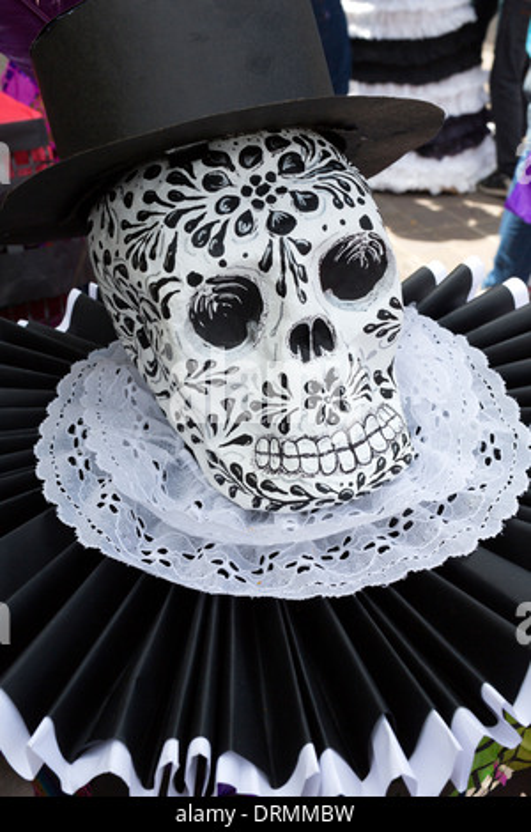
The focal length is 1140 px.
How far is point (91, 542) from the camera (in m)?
0.747
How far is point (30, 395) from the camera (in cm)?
91.9
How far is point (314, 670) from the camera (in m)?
0.712
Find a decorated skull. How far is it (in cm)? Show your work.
Location: (262, 314)
Opposite edges: (192, 151), (340, 501)
Size in the image = sqrt((340 - 192)^2 + (501 - 151)^2) = 380 px
Real size ≈ 25.0 cm
Distance from the camera = focal length * real size / size in the image = 1140 * 25.0 / 380 = 75.0 cm
